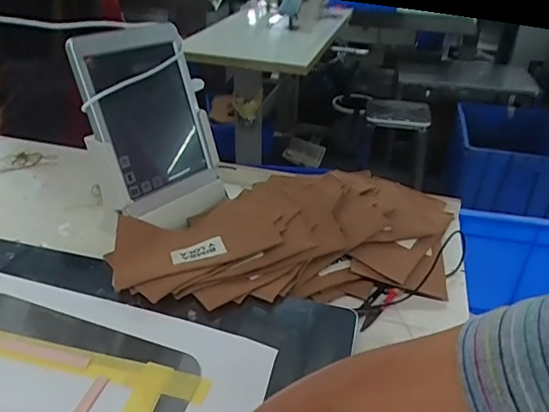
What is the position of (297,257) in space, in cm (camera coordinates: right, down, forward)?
(2.5, 5.6, 52.7)

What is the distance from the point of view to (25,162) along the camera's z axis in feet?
2.583

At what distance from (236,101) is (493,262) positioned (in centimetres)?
154.6

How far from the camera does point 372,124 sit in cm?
222.9

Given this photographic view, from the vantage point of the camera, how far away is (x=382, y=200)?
612mm

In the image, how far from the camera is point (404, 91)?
2607 mm

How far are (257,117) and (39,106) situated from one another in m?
1.094

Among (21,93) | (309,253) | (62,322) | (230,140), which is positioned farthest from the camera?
(230,140)

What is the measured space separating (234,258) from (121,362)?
0.514 feet

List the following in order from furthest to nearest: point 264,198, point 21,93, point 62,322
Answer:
point 21,93 > point 264,198 > point 62,322

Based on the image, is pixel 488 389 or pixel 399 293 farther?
pixel 399 293

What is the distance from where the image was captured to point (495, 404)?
0.227m

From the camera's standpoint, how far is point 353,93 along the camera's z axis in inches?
111.85

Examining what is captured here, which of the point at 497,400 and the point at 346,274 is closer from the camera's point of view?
the point at 497,400

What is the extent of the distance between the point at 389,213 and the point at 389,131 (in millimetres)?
1739

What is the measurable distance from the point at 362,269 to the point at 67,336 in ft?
1.007

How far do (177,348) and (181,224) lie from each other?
220 mm

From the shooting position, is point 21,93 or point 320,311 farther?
point 21,93

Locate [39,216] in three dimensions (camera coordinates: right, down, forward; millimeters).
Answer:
(-319, 15, 659)

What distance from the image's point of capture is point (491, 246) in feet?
2.545

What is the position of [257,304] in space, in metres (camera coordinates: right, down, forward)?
(-0.017, 0.098, 0.483)

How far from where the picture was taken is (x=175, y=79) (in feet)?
2.068

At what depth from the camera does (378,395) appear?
0.877 ft
